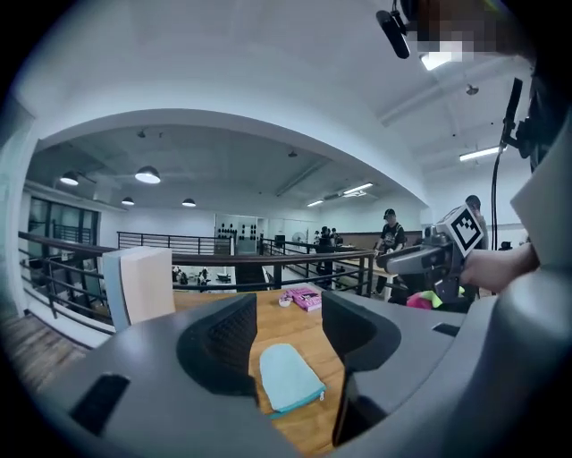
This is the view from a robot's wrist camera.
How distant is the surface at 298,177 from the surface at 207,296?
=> Estimated: 4.667 m.
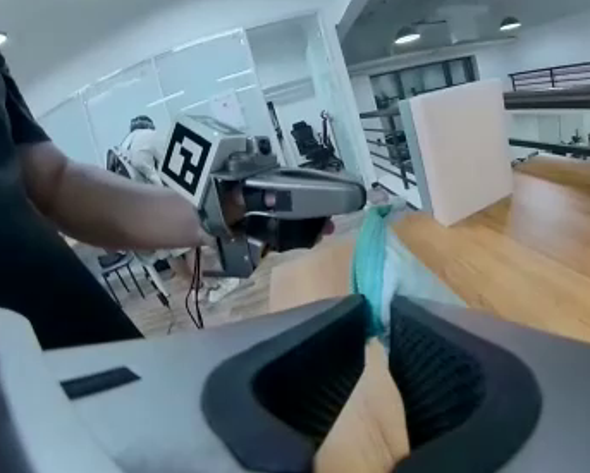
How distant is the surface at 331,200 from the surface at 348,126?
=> Estimated: 3.034 m.
